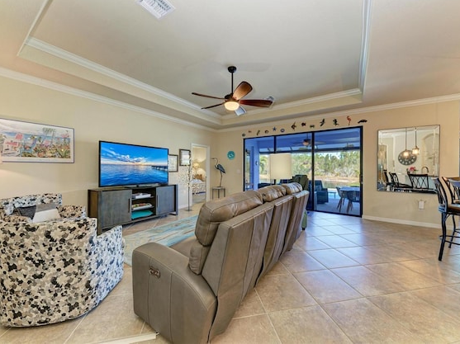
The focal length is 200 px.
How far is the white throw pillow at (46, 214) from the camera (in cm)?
266.8
